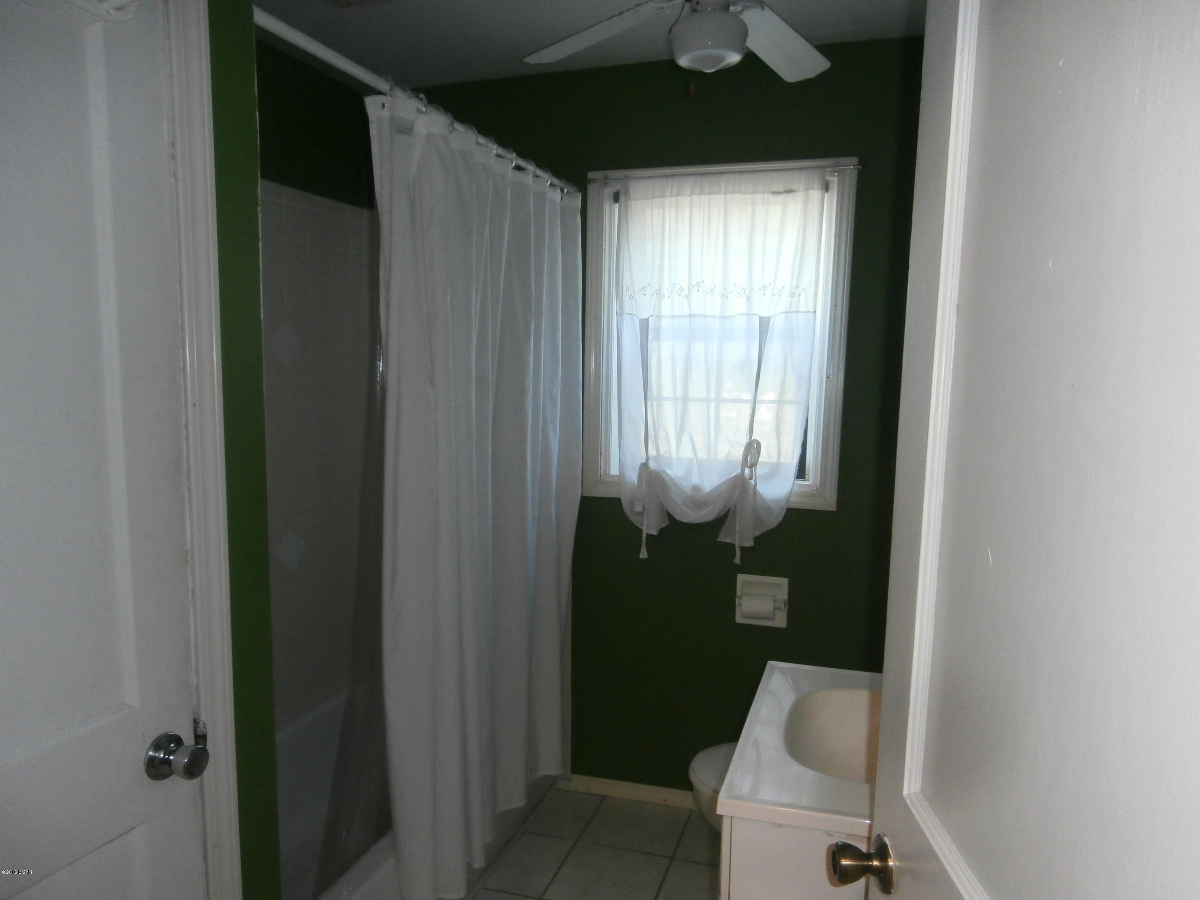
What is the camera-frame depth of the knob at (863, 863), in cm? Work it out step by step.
Edge pixels: (827, 864), (893, 864)
True span across the view: about 7.8 cm
Span in pixels = 893 - 827 = 66 px
Focal length: about 830 px
Depth = focal length * true span / span in pixels = 830 * 7.8 / 66 = 98.1 cm
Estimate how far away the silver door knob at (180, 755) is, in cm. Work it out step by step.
Edge pixels: (145, 756), (209, 756)
True span across the view: about 9.2 cm
Span in pixels = 209 - 145 = 64 px
Depth = focal length * true span / span in pixels = 830 * 9.2 / 64 = 119.3 cm
